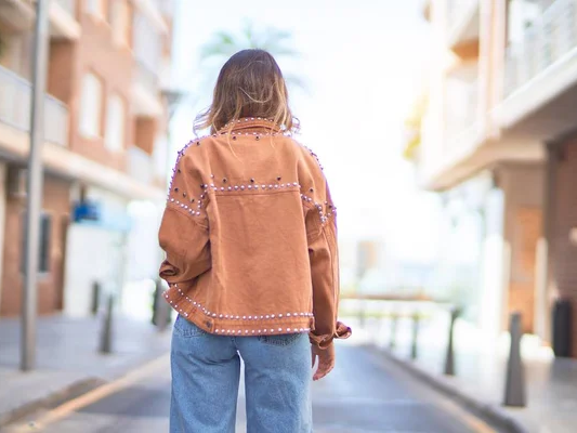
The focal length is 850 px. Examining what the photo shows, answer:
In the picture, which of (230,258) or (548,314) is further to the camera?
(548,314)

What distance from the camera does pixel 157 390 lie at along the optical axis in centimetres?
886

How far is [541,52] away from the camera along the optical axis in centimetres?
1512

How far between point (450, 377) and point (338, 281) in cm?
840

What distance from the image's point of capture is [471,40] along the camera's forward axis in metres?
23.7

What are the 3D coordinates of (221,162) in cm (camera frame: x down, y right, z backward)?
(-16, -20, -250)

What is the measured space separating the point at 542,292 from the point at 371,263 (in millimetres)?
5496

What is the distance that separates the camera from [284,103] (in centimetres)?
266

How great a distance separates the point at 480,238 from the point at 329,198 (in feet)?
74.9

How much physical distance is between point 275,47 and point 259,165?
1062 inches

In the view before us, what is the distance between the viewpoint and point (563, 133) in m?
16.5

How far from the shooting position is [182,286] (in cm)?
251

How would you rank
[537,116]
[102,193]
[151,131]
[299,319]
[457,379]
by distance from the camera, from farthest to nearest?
[151,131]
[102,193]
[537,116]
[457,379]
[299,319]

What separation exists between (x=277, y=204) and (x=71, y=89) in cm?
1941

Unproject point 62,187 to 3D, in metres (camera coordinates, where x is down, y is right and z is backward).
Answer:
(-0.76, -6.00, -22.44)

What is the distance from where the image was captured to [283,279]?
245 centimetres

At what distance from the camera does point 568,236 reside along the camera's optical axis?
16245 millimetres

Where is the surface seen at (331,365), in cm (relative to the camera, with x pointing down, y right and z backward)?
(48, 14, -273)

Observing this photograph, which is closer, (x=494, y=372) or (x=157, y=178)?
(x=494, y=372)

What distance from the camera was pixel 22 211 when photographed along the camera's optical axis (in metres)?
19.8

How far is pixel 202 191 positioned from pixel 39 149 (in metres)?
7.03

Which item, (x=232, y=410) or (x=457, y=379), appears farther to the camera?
(x=457, y=379)

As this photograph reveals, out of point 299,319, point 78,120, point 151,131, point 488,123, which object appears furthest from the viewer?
point 151,131
